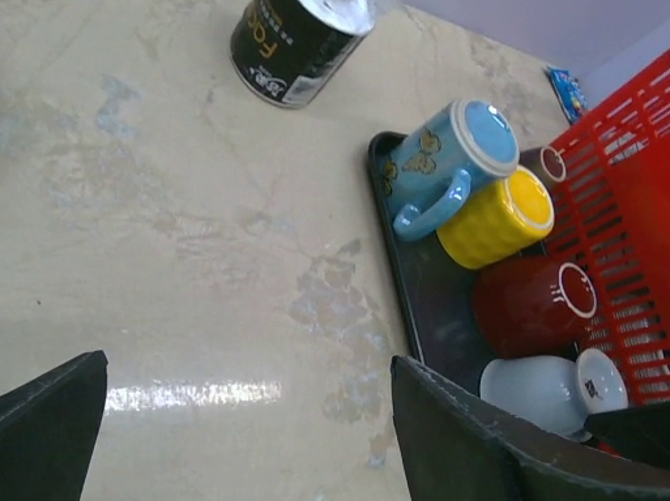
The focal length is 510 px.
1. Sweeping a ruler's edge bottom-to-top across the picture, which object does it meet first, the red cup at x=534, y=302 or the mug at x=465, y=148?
the red cup
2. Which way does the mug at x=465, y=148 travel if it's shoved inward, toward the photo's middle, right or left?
left
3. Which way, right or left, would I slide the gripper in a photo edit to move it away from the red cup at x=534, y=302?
left
